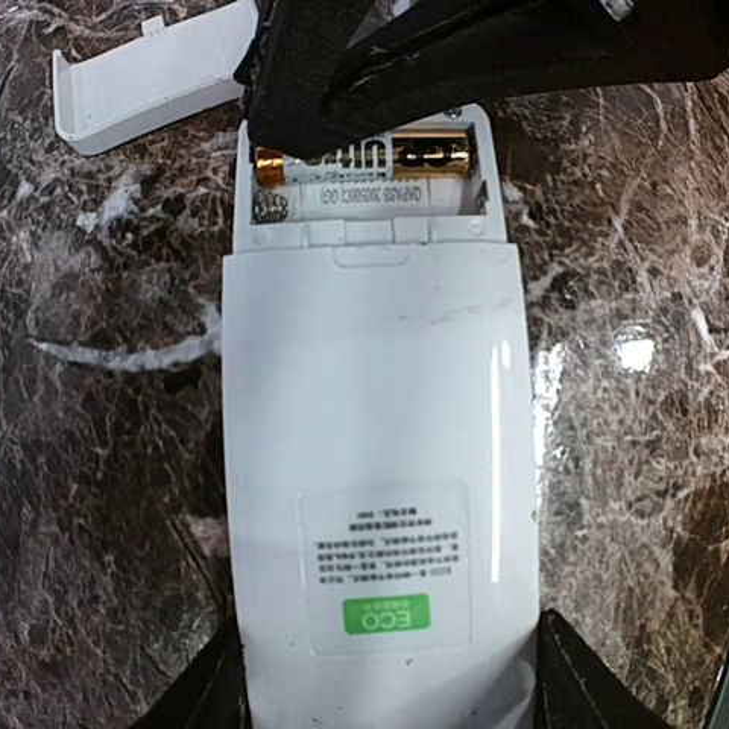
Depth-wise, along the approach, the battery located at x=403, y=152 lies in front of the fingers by 4cm.
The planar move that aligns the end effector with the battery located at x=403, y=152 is 0cm to the right and 9cm up.
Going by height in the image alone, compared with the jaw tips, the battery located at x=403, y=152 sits higher.
